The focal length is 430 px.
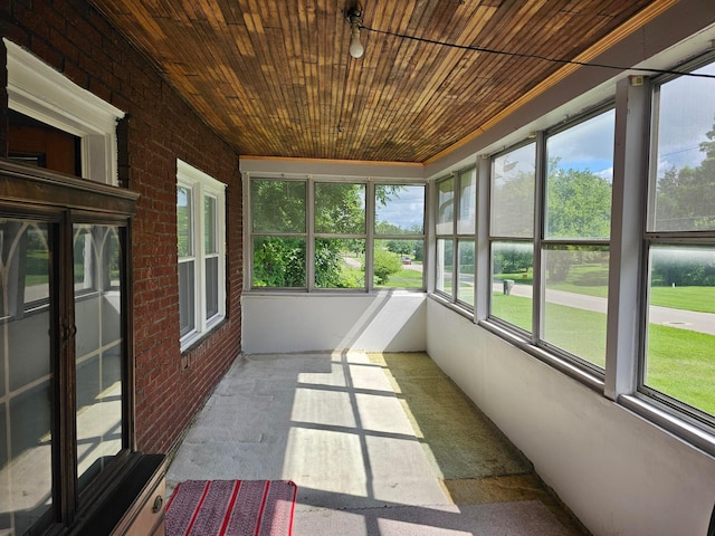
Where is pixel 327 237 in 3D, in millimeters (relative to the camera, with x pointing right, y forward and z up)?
(-406, 5949, 421)

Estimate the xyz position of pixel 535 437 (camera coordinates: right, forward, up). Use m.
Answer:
(1.21, 2.94, -1.15)

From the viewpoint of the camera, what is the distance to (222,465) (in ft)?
9.84

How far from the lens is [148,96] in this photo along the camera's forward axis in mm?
2709

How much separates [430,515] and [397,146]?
3.75 metres

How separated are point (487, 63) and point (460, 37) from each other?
39 centimetres

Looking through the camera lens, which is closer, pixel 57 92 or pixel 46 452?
pixel 46 452

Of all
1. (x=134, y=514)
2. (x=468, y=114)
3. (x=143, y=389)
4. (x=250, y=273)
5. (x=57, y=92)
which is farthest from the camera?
(x=250, y=273)

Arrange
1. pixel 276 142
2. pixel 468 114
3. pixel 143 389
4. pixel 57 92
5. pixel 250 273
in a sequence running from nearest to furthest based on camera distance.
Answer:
pixel 57 92
pixel 143 389
pixel 468 114
pixel 276 142
pixel 250 273

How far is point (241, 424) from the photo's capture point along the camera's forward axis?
3.64 m

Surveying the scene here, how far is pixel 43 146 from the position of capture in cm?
229

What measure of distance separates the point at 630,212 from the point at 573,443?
135 cm

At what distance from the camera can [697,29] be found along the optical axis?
1664 millimetres

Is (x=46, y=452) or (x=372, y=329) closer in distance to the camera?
(x=46, y=452)

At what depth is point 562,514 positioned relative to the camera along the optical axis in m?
2.51

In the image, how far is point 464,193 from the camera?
4855mm

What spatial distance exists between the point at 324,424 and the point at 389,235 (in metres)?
3.07

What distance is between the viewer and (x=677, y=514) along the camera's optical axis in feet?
5.74

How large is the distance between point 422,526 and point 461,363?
2319mm

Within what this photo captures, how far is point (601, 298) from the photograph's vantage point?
2432 mm

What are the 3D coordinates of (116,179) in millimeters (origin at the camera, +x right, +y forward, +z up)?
(-1368, 2465, 505)

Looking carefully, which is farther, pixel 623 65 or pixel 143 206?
pixel 143 206

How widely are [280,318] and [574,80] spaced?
440cm
